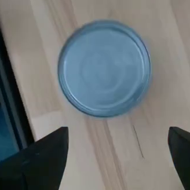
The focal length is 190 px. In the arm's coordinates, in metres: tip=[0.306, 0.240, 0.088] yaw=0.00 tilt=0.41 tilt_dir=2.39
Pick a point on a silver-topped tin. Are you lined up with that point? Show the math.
Silver-topped tin: at (104, 68)
Going straight down, the gripper lands at: (141, 114)
Offset right in the image ~ -0.031 m
Offset up in the image ~ 0.046 m
Image right, in the arm's axes = (cos(yaw), sin(yaw)) = (cos(0.00), sin(0.00)) = (1.000, 0.000)
Image up, in the arm's axes = (-sin(yaw), cos(yaw)) = (0.000, 1.000)
Move = offset right * image right + offset up * image up = -0.031 * (1.000, 0.000) + 0.046 * (0.000, 1.000) = (-0.031, 0.046) m
Target = tip + move = (0.306, 0.240) + (-0.031, 0.046) = (0.275, 0.286) m
Distance to move = sqrt((-0.031)**2 + 0.046**2) = 0.055 m
Lined up (within 0.02 m)? 0.055 >= 0.02, so no
